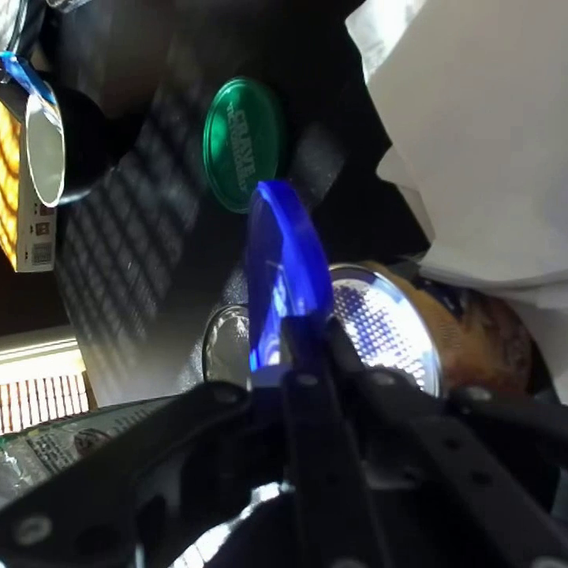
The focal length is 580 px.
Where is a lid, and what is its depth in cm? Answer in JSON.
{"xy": [244, 125], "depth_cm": 38.2}
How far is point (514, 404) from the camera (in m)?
0.116
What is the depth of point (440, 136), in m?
0.250
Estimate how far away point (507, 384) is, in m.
0.227
